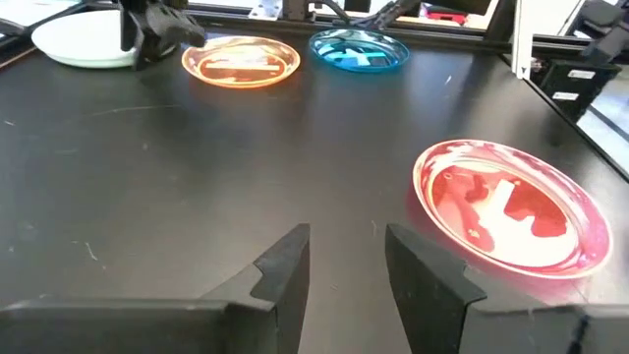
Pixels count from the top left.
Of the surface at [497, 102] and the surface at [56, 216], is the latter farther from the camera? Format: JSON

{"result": false}

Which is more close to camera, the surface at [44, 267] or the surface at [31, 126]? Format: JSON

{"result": "surface at [44, 267]"}

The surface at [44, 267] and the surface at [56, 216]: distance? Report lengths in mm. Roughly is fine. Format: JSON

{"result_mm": 45}

